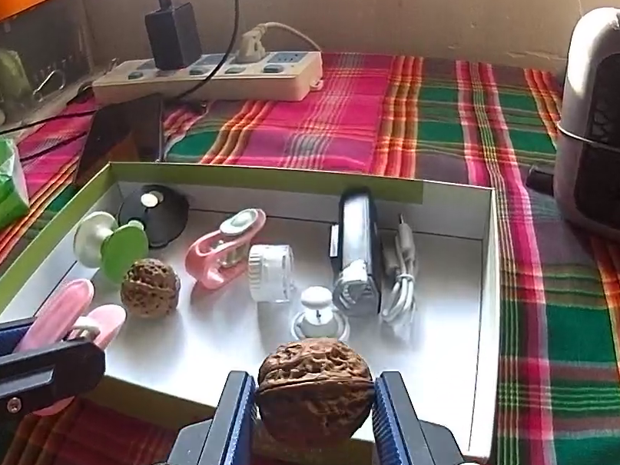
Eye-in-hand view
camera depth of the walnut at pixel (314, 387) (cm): 10.9
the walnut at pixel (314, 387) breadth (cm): 2.8
